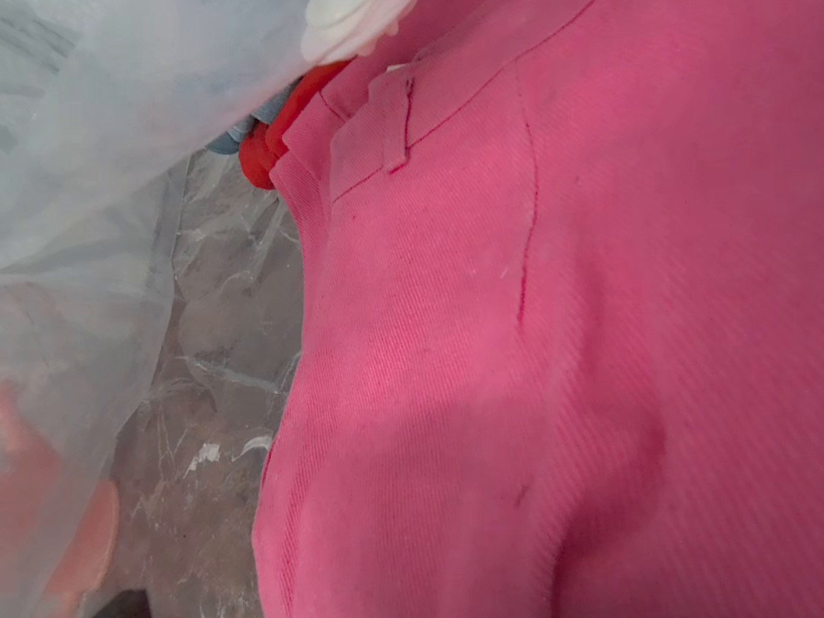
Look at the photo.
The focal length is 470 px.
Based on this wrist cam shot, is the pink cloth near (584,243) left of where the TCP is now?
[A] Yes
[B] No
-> B
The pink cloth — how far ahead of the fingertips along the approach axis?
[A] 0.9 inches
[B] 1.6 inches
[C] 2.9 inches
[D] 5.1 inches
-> B
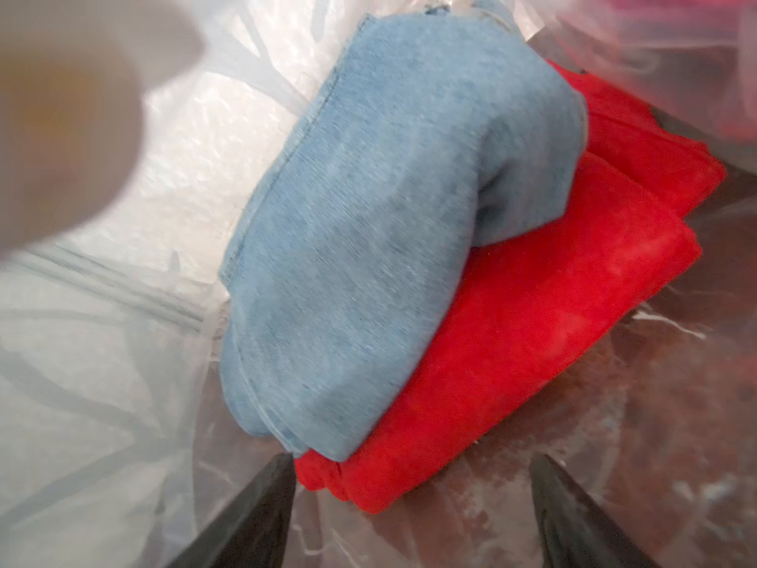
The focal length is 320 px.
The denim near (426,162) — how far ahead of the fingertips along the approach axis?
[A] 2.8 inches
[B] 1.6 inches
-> A
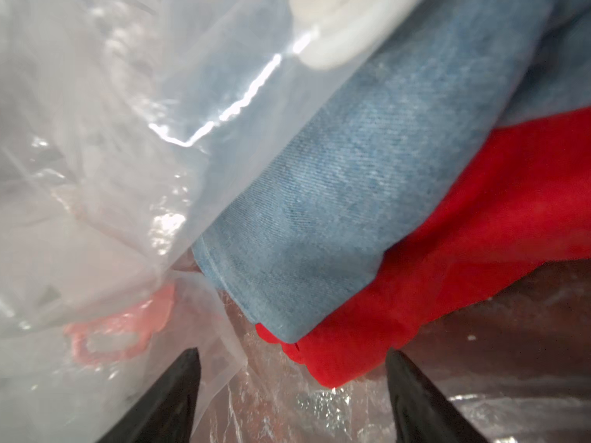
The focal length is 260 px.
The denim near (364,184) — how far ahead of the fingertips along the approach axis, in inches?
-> 0.8 inches
